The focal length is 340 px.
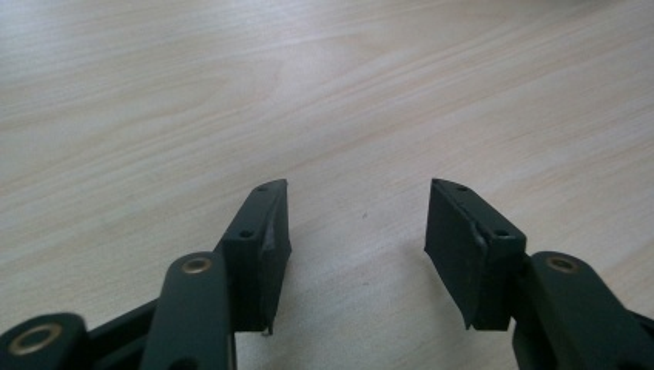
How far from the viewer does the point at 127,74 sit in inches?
6.49

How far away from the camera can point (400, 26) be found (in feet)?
0.625

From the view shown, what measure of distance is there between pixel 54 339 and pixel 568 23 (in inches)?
10.38

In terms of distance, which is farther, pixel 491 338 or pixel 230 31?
pixel 230 31

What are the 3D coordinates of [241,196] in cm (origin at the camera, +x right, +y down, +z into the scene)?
(-3.3, 0.4, 13.0)

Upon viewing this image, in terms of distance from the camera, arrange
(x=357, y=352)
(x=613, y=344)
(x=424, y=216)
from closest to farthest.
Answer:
(x=613, y=344) < (x=357, y=352) < (x=424, y=216)

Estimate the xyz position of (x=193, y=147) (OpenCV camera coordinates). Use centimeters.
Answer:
(-5.7, -1.6, 14.2)

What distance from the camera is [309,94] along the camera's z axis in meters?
0.160

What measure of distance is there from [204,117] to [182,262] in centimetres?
9.9

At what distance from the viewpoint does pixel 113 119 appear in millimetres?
149

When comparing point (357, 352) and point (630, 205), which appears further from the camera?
point (630, 205)

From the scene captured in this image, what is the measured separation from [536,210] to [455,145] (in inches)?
1.59

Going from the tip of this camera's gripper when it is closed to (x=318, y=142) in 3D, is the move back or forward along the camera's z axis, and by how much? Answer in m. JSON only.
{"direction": "forward", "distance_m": 0.031}

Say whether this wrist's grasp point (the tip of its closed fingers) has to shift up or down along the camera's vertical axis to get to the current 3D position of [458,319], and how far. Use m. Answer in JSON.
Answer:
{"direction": "down", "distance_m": 0.036}

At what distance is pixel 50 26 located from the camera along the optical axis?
0.602 ft

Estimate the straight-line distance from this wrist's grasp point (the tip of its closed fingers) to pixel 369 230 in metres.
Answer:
0.015

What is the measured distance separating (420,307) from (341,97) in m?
0.099

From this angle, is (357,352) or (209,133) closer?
(357,352)

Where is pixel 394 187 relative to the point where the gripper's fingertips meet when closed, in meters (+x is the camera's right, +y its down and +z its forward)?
(0.017, -0.007, 0.020)

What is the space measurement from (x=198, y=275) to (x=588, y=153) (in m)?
0.164

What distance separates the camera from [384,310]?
0.108m

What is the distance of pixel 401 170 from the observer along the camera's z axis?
0.138m

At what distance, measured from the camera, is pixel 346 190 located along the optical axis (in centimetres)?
13.2

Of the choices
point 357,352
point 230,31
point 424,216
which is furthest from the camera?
point 230,31

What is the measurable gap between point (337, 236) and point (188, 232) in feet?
0.177

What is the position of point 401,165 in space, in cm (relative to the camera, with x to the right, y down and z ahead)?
(3.1, -0.8, 13.9)

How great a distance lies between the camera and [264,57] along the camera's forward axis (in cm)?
17.4
